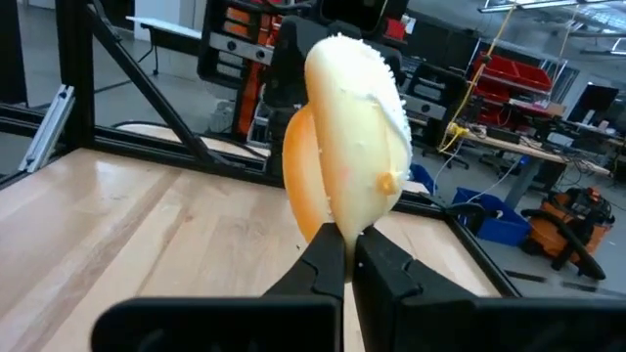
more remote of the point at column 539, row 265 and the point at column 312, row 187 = the point at column 539, row 265
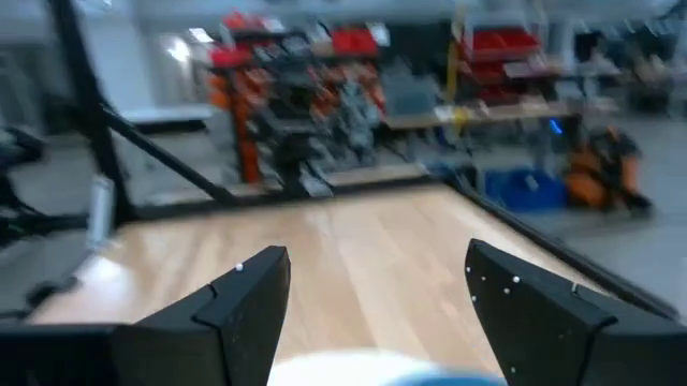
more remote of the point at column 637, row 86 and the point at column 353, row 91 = the point at column 637, row 86
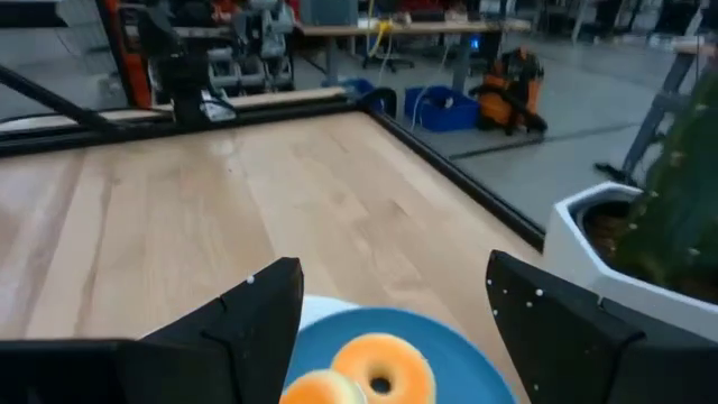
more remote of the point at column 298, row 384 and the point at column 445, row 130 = the point at column 445, row 130
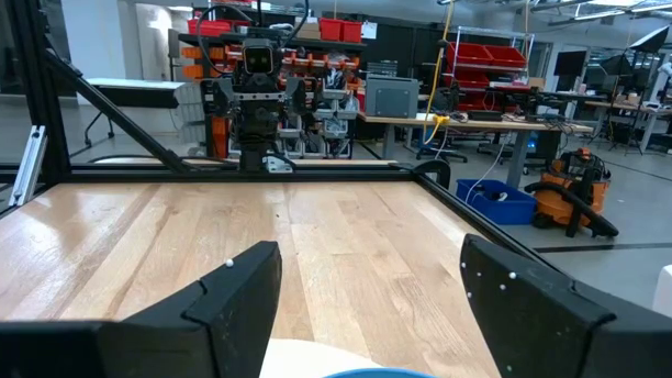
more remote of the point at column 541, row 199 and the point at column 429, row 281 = the point at column 541, row 199
